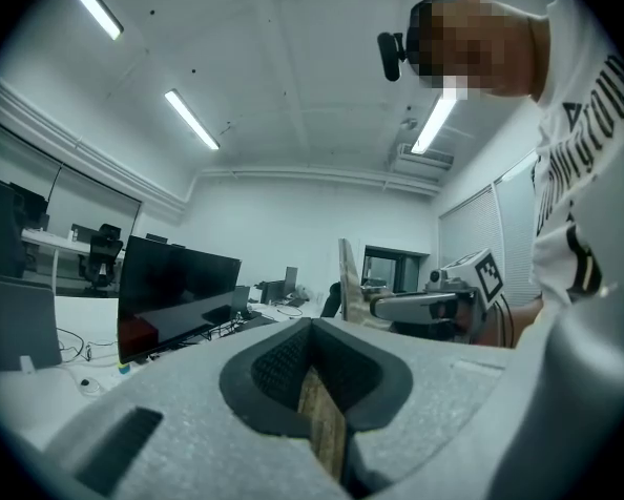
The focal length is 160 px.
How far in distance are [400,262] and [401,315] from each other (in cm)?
300.6

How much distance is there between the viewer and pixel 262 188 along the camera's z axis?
304.3cm

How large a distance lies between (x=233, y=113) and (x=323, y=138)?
1.60m

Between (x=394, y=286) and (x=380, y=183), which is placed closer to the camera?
(x=380, y=183)

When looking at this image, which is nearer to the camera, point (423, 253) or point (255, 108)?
point (255, 108)

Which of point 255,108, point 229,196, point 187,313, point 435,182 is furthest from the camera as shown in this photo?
point 229,196

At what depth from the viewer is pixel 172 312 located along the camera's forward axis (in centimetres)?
43.1

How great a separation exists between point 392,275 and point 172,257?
3.11 m

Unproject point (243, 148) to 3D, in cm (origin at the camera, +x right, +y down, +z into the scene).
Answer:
(-146.0, -214.0, 284.0)

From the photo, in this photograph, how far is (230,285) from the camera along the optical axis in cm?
79.5

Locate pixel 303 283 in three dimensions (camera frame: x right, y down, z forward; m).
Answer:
(-0.149, 0.556, 2.626)

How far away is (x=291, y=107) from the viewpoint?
1.82 m

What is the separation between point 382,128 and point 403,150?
0.52m

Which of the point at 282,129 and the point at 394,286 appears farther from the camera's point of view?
the point at 394,286

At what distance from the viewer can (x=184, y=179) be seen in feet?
9.52

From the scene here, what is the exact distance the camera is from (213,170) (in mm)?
2838

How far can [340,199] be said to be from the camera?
110.53 inches

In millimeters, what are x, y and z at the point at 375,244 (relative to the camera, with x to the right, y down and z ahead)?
(1082, -94, 2594)

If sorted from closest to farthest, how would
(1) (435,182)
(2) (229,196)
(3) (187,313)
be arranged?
(3) (187,313)
(1) (435,182)
(2) (229,196)

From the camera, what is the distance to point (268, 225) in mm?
2880

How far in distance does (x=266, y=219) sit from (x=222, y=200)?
1236 millimetres

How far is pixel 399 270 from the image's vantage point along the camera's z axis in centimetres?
272.3

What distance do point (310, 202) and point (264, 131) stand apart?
1.57 m
